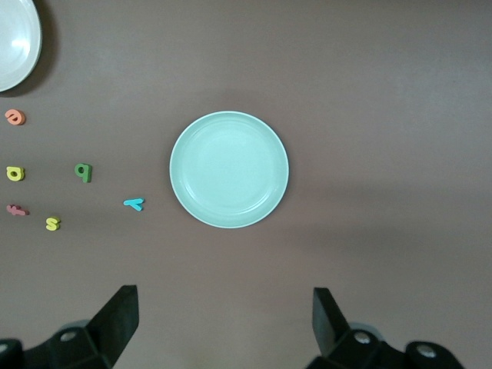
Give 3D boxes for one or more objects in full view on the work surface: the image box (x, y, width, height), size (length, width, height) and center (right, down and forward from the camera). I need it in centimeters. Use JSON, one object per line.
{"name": "turquoise plate", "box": [170, 111, 119, 117], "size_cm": [19.5, 19.4, 2.3], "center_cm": [-2.8, -2.3, 51.2]}

